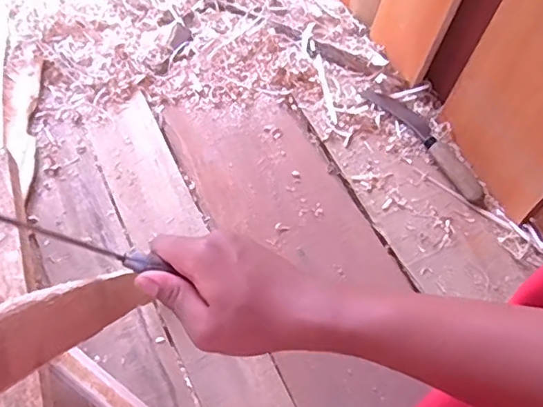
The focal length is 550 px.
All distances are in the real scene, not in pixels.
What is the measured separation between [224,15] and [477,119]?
38.5cm

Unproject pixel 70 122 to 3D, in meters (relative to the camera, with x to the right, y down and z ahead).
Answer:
(-0.252, -0.102, 0.688)

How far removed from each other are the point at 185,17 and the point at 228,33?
66 millimetres

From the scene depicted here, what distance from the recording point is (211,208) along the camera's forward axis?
64.4cm

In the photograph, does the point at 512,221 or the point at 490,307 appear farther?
the point at 512,221

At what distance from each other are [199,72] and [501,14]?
0.379 meters

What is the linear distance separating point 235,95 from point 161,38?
0.129 metres

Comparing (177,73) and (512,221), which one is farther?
(177,73)

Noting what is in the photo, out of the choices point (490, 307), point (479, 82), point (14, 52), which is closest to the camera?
point (490, 307)

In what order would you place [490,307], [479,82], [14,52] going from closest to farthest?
[490,307]
[479,82]
[14,52]

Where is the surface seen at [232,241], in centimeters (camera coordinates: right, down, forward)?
(-2.7, 2.6, 37.8)

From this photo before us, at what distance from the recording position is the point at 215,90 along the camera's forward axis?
28.88 inches

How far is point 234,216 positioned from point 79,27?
0.336 meters

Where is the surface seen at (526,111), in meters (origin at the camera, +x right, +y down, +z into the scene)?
(0.270, -0.098, 0.580)

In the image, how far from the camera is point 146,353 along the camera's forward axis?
0.550 metres

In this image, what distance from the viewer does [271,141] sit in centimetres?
70.0

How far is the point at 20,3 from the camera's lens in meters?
0.731

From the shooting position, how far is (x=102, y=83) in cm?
70.6

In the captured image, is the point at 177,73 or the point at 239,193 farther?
the point at 177,73

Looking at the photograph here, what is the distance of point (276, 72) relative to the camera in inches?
29.15

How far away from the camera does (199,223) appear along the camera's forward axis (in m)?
0.624

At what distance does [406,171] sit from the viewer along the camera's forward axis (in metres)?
0.686

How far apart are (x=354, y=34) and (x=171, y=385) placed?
1.789 feet
